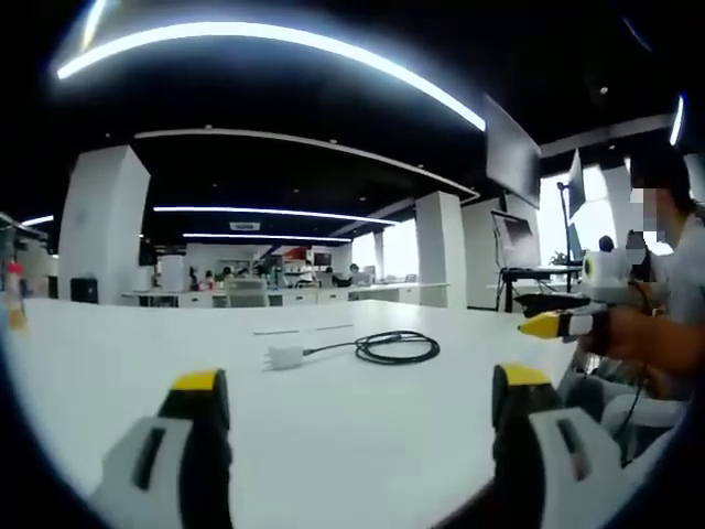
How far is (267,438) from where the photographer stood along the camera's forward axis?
153 mm

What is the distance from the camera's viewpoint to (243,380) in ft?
0.888

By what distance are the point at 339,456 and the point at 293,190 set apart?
184.90 inches

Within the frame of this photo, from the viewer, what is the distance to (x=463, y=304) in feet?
14.594

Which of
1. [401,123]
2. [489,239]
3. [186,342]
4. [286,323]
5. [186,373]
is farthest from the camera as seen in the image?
[489,239]

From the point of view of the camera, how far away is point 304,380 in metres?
0.291

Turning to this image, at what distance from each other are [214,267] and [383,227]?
498.8 centimetres

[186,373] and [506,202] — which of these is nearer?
[186,373]

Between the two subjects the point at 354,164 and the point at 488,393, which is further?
the point at 354,164

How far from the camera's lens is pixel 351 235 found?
6568 mm

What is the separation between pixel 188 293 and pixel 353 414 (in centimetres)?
252.3

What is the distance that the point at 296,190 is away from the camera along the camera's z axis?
172.23 inches

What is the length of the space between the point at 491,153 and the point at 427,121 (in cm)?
246.4

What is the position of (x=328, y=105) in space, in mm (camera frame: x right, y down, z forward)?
(-322, -1818, 2211)

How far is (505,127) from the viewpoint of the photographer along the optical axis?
678 millimetres

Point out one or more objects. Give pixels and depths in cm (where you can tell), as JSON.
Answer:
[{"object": "black cable", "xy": [397, 347]}, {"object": "person", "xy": [673, 298]}, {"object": "stand", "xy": [518, 249], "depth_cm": 80.0}, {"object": "white table", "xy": [132, 353]}, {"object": "small white charger adapter", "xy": [285, 356], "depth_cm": 33.7}]

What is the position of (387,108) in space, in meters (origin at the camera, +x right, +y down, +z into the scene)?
(0.368, -1.863, 2.333)

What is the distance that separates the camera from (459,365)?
0.313m
